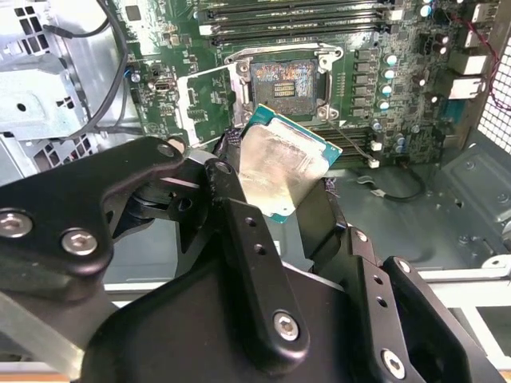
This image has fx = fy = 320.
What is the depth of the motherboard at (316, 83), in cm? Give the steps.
True size ≈ 30.4 cm
Edge pixels: (130, 83), (485, 83)
Size in the image = 485 − 130 = 355 px
Depth = focal length × true size / size in the image = 320 × 30.4 / 355 = 27.4 cm
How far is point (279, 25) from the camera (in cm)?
25.8
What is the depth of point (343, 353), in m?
0.071
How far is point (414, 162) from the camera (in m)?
0.332
